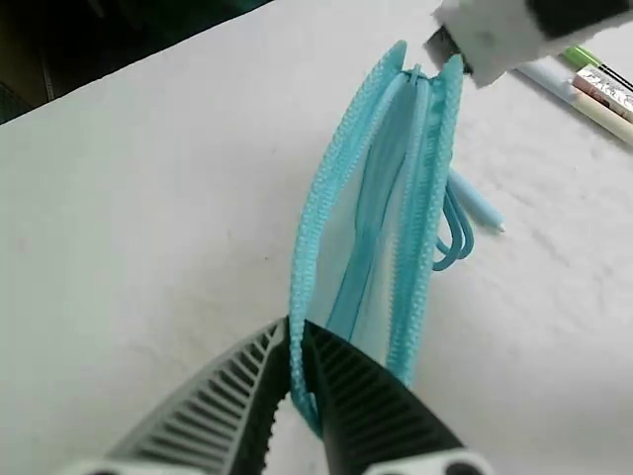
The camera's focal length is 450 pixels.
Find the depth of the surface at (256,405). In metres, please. approx. 0.094 m
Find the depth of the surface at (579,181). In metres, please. approx. 0.295 m
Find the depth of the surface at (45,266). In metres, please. approx. 0.338 m
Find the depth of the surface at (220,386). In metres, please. approx. 0.097 m
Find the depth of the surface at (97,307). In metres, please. approx. 0.323 m
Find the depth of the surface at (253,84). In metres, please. approx. 0.352 m
